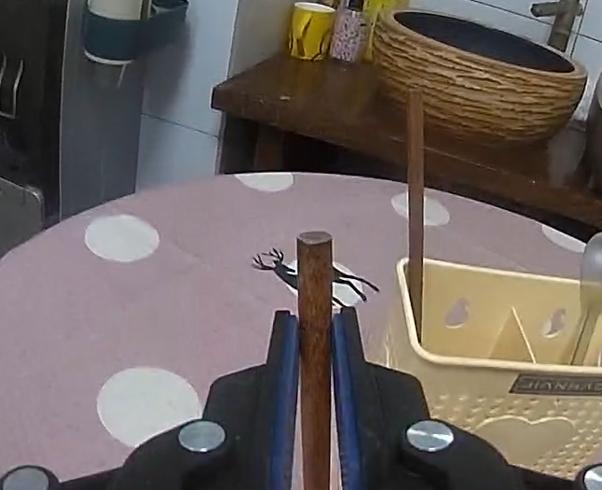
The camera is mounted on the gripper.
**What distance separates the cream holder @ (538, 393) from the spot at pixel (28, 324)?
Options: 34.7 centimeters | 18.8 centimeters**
34.7 centimeters

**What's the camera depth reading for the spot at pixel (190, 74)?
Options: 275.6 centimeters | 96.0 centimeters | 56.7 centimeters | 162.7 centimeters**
96.0 centimeters

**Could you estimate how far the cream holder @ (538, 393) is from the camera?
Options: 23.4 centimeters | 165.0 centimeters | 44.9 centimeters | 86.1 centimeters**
23.4 centimeters

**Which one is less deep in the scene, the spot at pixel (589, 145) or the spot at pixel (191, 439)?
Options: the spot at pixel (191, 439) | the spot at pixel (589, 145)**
the spot at pixel (191, 439)

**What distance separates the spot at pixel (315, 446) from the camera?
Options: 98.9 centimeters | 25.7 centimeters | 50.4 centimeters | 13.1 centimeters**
13.1 centimeters

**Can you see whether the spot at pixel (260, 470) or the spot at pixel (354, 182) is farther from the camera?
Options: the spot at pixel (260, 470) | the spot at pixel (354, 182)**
the spot at pixel (354, 182)

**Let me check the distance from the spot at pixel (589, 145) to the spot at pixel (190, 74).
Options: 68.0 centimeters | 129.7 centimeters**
68.0 centimeters

